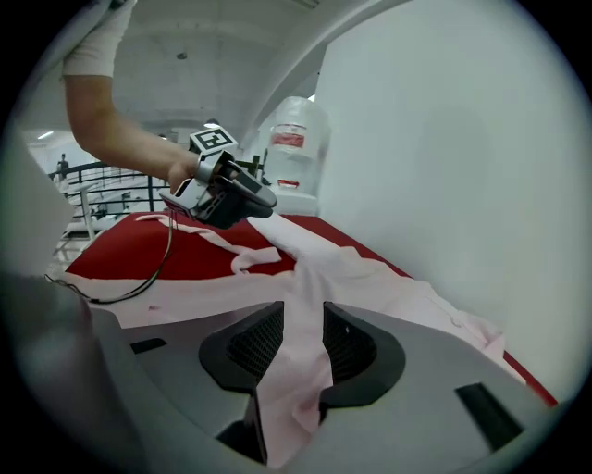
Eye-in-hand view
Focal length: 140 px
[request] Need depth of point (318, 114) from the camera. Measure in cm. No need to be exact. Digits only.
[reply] 54
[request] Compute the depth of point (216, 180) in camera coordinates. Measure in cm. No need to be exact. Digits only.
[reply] 20
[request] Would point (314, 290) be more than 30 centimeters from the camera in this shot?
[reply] no
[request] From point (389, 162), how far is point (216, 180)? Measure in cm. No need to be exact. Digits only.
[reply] 49
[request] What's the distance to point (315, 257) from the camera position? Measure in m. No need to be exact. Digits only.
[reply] 0.30
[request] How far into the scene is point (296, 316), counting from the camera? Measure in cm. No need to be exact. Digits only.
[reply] 15
